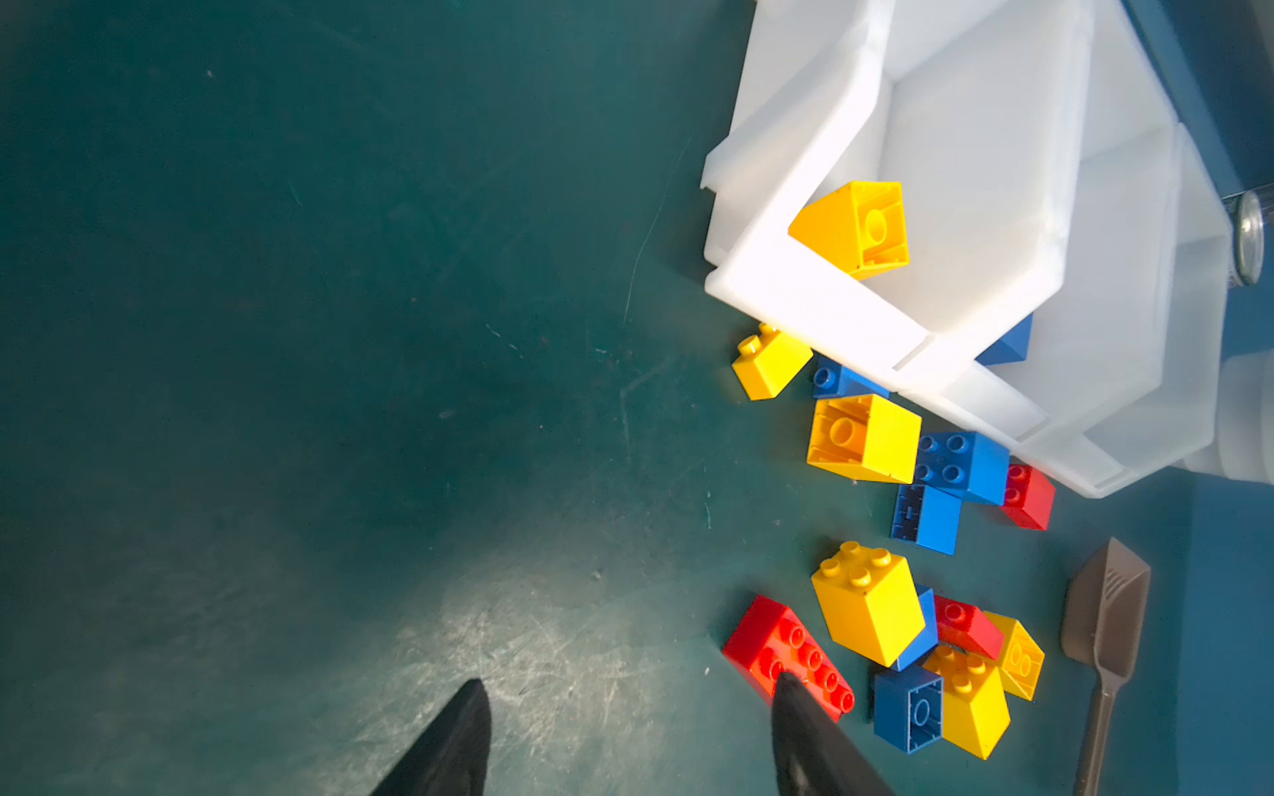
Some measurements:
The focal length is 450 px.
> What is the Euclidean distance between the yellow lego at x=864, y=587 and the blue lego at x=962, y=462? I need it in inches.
3.8 in
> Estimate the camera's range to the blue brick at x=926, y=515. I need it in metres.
0.244 m
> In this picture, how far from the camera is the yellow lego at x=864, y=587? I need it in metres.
0.205 m
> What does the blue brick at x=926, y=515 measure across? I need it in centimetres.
3.9 cm
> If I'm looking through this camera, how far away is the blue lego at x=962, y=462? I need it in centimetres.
24.2 cm
